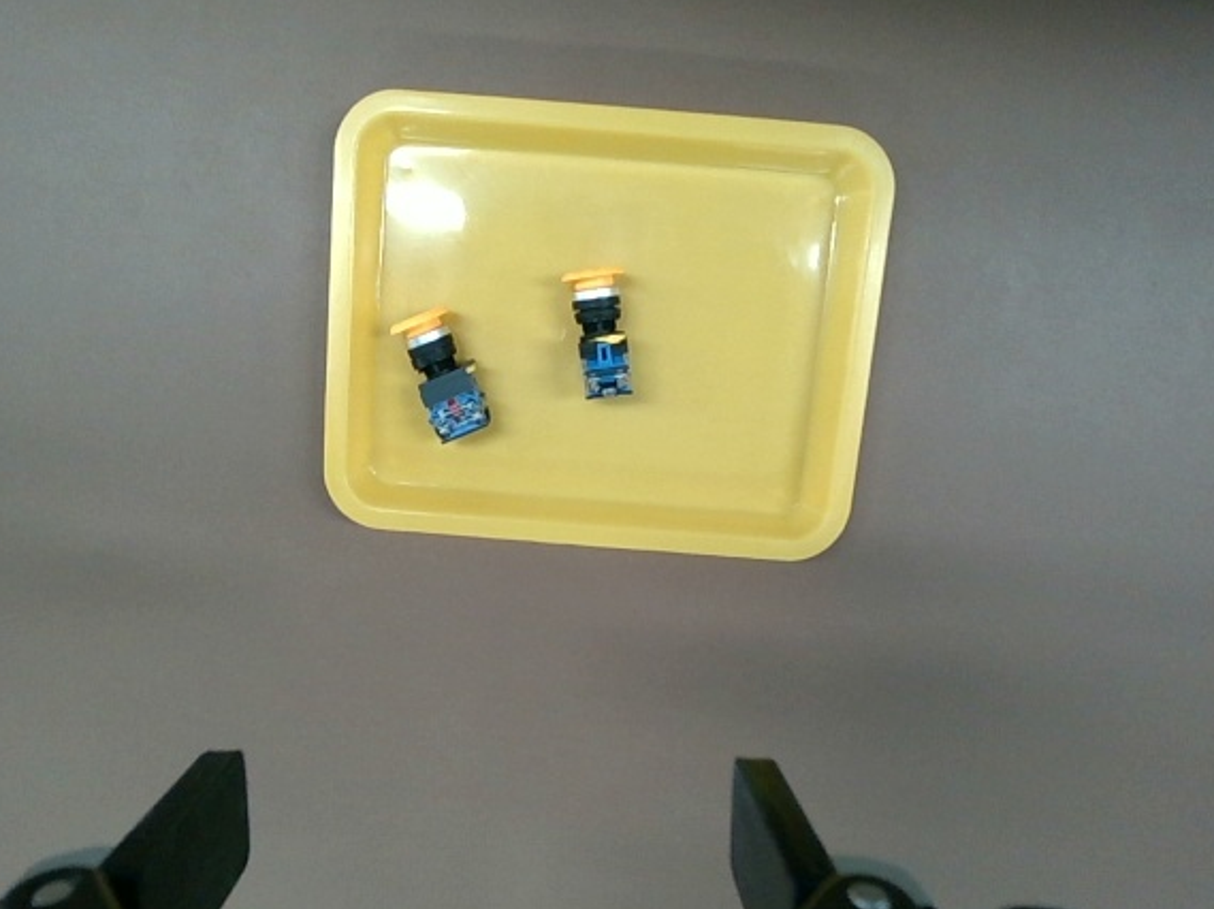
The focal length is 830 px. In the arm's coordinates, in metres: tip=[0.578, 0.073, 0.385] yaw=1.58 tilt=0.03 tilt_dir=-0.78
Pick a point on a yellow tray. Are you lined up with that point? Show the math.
Yellow tray: pixel (743, 227)
Where the gripper would land: (543, 483)
Offset right in the picture: about 0.127 m
Offset up in the picture: about 0.162 m
Picture right, in the arm's axes = (cos(yaw), sin(yaw)) = (cos(1.58), sin(1.58)) = (-0.009, 1.000)
Picture up, in the arm's axes = (-sin(yaw), cos(yaw)) = (-1.000, -0.009)
Move = offset right * picture right + offset up * picture up = 0.127 * (-0.009, 1.000) + 0.162 * (-1.000, -0.009) = (-0.163, 0.126) m
Target = tip + move = (0.578, 0.073) + (-0.163, 0.126) = (0.415, 0.199) m
Length of the move = sqrt((-0.163)^2 + 0.126^2) = 0.206 m
Lined up (within 0.02 m)? 0.206 >= 0.02, so no
